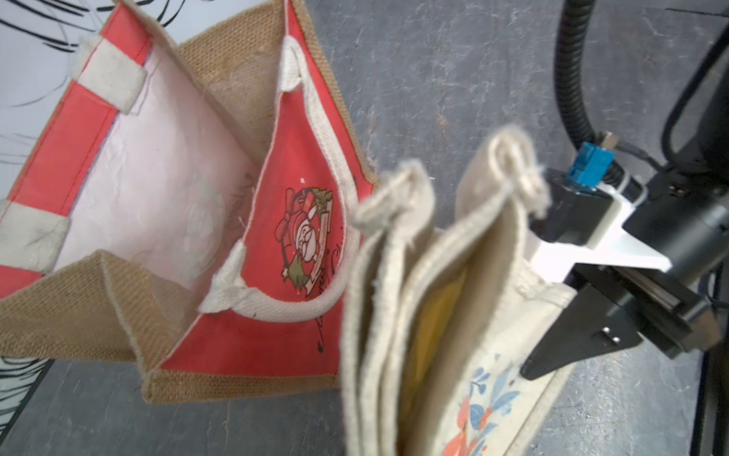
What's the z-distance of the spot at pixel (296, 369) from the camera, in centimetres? 27.9 centimetres.
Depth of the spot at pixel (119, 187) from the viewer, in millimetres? 270 millimetres.
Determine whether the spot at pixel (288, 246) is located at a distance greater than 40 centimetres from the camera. No.
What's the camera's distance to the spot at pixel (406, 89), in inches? 19.4 inches.
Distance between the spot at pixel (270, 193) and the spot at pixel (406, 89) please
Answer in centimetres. 33.8 centimetres.
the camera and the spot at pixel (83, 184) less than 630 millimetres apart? Yes.
